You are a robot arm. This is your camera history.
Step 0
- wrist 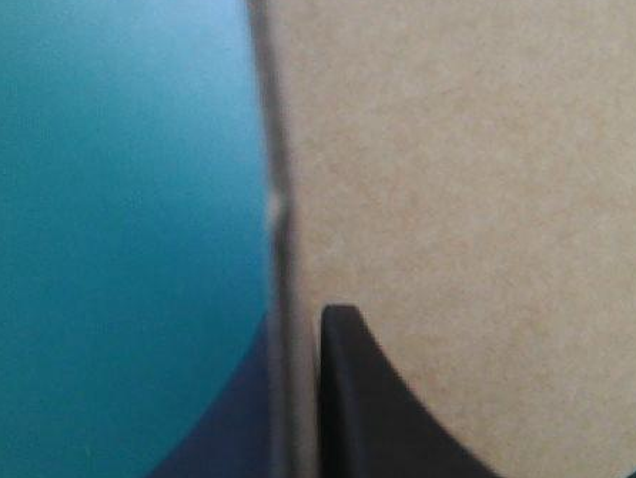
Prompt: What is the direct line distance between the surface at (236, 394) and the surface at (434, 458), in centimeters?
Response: 2.7 cm.

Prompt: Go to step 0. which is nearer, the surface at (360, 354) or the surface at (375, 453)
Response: The surface at (375, 453).

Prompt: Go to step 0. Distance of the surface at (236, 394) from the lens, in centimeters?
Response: 9.1 cm.

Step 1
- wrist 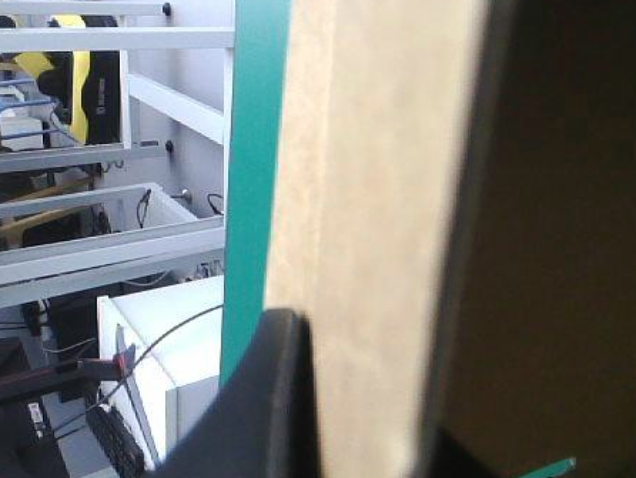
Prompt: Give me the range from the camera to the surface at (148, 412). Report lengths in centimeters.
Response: 146.7 cm.

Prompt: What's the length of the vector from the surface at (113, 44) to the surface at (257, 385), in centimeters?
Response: 162.8 cm.

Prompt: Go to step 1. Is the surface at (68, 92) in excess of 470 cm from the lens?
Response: Nope.

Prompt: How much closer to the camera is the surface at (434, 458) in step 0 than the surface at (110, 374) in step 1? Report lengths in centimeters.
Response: 144.6 cm.

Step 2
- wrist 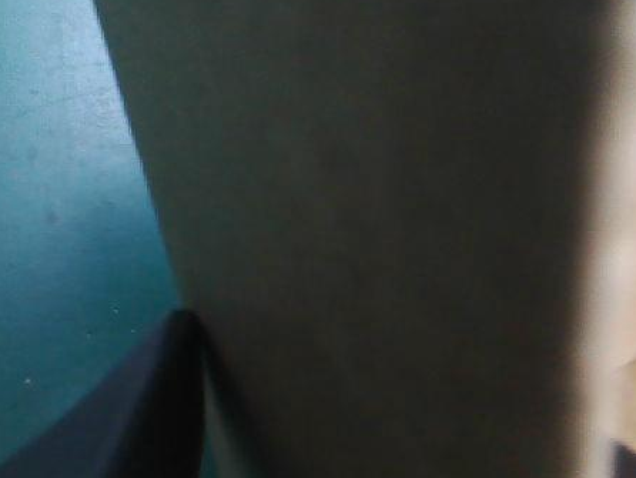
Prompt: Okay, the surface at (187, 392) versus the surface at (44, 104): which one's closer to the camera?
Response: The surface at (187, 392).

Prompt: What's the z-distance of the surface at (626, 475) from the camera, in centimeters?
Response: 7.3 cm.

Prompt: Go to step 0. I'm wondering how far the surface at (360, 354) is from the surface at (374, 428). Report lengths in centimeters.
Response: 1.9 cm.

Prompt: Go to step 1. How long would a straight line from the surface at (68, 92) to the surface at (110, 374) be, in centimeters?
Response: 160.5 cm.

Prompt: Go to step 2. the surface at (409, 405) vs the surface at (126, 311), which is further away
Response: The surface at (126, 311).

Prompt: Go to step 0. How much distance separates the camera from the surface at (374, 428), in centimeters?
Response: 8.2 cm.

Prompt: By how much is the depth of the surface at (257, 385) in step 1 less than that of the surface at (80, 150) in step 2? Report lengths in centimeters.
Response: 19.2 cm.

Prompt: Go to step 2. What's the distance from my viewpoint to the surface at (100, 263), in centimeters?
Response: 28.6 cm.

